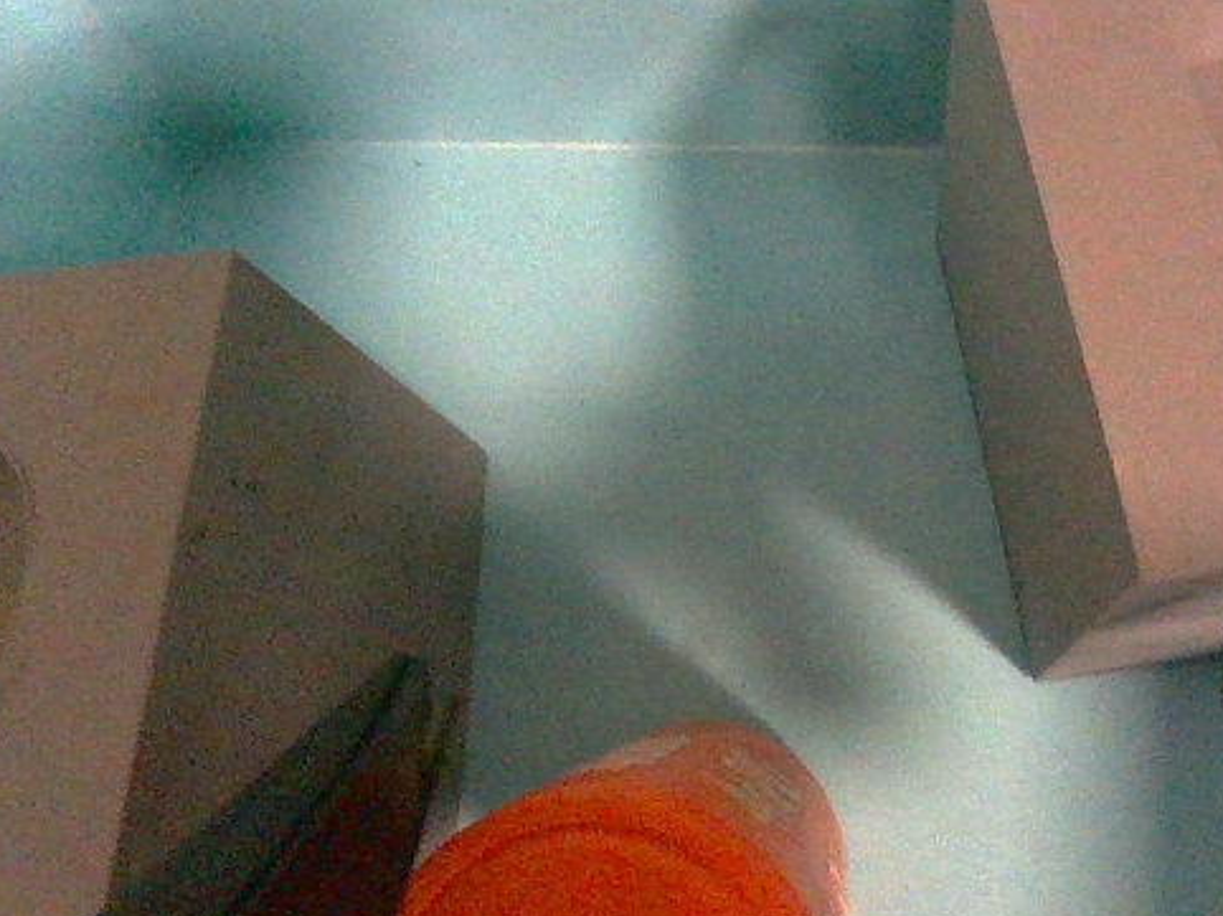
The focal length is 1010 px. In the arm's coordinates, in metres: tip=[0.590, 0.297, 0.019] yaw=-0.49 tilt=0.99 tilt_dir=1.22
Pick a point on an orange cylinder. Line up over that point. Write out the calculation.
Orange cylinder: at (663, 891)
Where the gripper would land: (843, 769)
Gap right in the image: about -0.012 m
Gap up in the image: about -0.021 m
Image right, in the arm's axes = (cos(yaw), sin(yaw)) = (cos(-0.49), sin(-0.49)) = (0.882, -0.471)
Image up, in the arm's axes = (-sin(yaw), cos(yaw)) = (0.471, 0.882)
Move = gap right * image right + gap up * image up = -0.012 * (0.882, -0.471) + (-0.021) * (0.471, 0.882) = (-0.020, -0.013) m
New position = tip + move = (0.590, 0.297) + (-0.020, -0.013) = (0.570, 0.284) m
Distance to move = sqrt((-0.020)^2 + (-0.013)^2) = 0.024 m
Lined up to begin with (within 0.02 m)? 0.024 >= 0.02, so no
